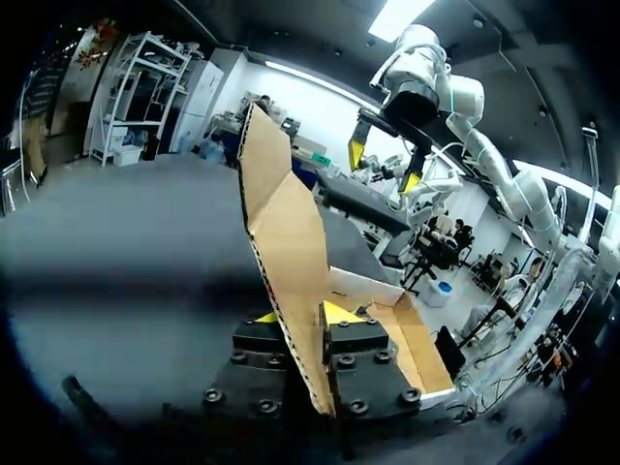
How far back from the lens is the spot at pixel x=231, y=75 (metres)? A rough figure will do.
3.4
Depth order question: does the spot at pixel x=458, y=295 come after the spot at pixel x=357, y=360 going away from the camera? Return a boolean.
true
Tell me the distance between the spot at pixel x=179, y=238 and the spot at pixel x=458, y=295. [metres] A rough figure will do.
4.1
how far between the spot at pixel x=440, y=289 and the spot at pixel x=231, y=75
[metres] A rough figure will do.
5.6
